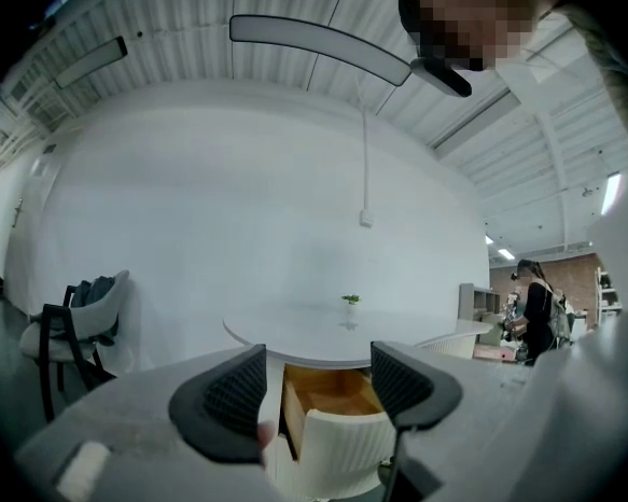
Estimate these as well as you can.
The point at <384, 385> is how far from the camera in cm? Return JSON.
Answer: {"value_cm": 8.2}
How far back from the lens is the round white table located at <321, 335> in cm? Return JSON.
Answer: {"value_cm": 34.7}
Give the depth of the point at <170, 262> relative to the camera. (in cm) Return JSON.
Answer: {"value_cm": 66.6}
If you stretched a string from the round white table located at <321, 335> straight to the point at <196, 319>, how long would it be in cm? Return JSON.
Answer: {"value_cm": 67.8}
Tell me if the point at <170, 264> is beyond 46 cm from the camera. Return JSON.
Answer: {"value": true}
